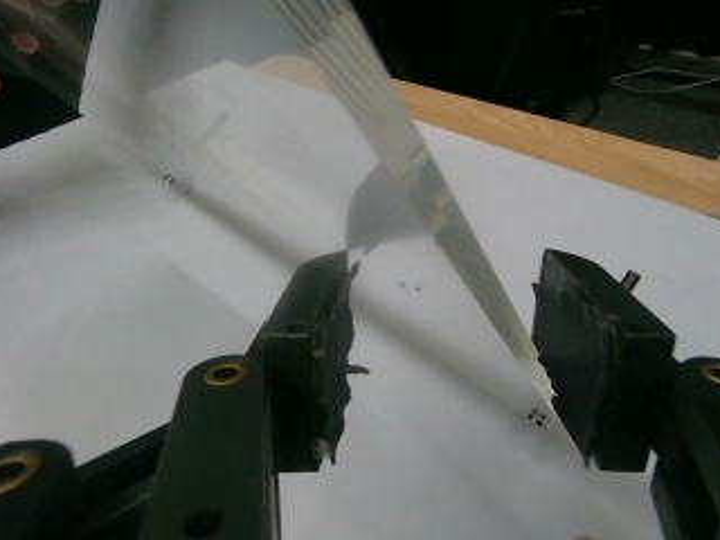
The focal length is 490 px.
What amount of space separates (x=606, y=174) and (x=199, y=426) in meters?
0.345

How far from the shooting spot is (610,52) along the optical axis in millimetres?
1648

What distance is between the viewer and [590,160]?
0.349 metres

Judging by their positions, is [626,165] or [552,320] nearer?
[552,320]

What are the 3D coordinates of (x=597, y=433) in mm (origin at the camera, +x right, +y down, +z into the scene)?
(37, 25, 73)

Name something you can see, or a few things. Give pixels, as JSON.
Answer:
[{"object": "slanted clear panel", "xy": [257, 91]}]

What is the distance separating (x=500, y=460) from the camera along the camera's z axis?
184 millimetres

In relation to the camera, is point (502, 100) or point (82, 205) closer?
point (82, 205)

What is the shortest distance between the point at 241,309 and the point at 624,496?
198mm

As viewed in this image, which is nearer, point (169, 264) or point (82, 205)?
point (169, 264)

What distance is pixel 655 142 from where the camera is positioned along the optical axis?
141.8 centimetres

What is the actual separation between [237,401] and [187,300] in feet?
0.761

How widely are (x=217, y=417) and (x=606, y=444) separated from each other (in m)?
0.058

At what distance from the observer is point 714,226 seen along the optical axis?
0.251 metres

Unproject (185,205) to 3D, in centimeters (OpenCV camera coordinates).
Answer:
(-12.5, -4.6, 36.1)

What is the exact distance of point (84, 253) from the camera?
337 millimetres

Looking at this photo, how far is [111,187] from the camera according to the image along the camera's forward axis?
0.399m

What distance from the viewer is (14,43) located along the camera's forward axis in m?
0.302
